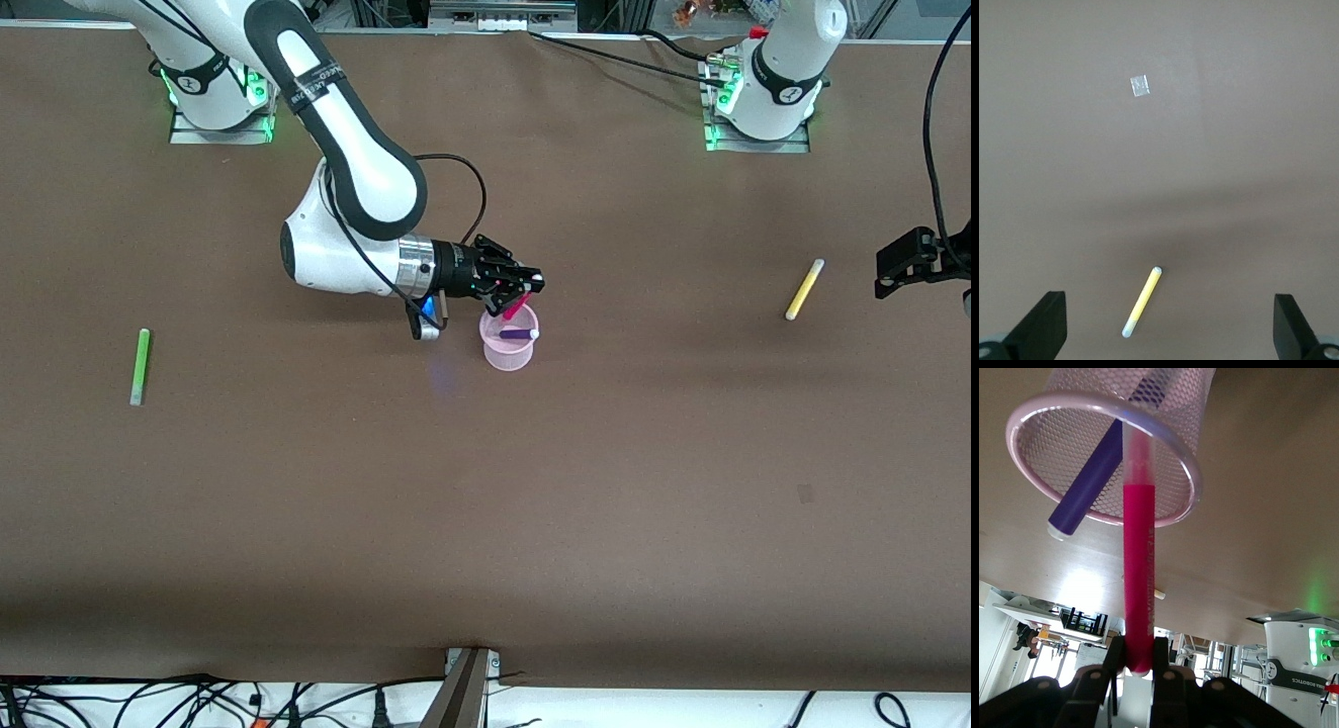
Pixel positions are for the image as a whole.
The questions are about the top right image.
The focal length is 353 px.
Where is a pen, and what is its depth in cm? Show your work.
Pixel: (1142, 301)
Endpoints: (1124, 338), (1159, 266)
Apparent size = √((1159 - 1124)² + (338 - 266)²) = 80 px
Physical size ≈ 13.8 cm
Distance = focal length · physical size / apparent size = 353 · 13.8 / 80 = 60.9 cm
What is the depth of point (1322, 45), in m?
0.55
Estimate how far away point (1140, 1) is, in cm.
53.1
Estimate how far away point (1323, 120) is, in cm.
56.0
